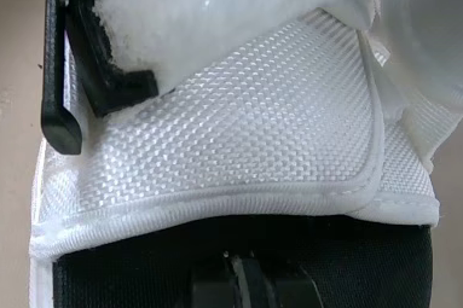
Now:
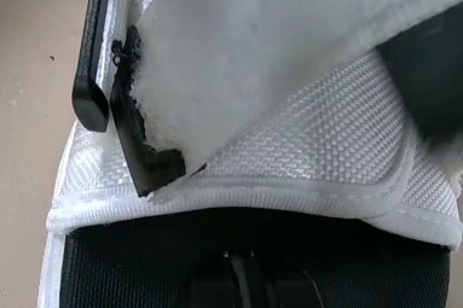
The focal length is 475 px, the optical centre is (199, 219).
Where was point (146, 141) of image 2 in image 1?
moved
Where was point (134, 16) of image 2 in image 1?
moved
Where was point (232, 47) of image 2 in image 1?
moved
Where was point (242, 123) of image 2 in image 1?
moved
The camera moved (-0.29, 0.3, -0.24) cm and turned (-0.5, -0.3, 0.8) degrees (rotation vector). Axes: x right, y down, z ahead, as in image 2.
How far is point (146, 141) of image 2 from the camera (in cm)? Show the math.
Same point in image 1: it moved, so can't triangulate
Depth by eye ≈ 7.4 cm
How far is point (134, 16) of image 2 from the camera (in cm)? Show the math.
Same point in image 1: it moved, so can't triangulate
Depth by eye ≈ 7.9 cm
